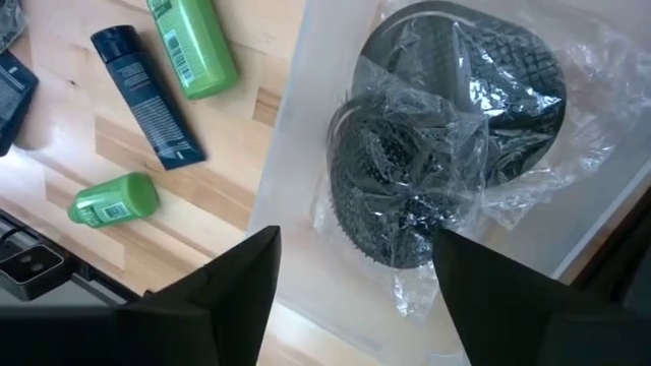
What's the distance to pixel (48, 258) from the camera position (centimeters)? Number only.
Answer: 35.3
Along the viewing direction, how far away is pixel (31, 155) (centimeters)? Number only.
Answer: 33.8
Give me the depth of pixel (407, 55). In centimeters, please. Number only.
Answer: 13.0
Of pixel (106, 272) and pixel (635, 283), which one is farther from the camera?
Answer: pixel (106, 272)
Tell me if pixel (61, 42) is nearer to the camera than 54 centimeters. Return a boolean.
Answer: true
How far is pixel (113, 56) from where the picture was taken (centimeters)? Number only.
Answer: 21.9
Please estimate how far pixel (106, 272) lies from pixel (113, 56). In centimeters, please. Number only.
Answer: 24.8
